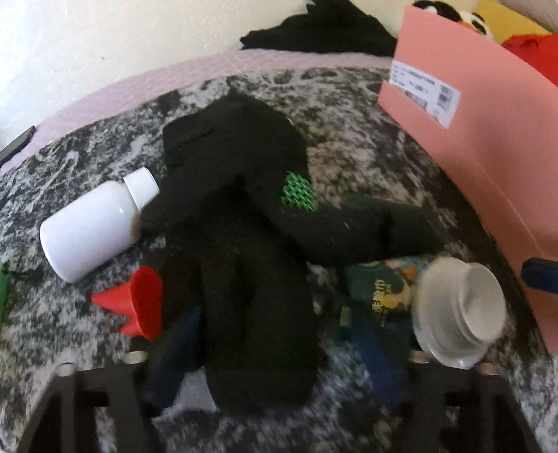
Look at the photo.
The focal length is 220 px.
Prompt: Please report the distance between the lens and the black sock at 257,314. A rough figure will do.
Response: 4 inches

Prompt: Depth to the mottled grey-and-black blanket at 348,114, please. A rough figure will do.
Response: 8 inches

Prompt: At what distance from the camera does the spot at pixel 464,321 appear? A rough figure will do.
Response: 3 inches

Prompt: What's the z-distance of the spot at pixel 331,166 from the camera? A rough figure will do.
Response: 7 inches

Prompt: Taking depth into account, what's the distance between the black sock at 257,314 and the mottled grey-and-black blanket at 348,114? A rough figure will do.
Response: 8 inches

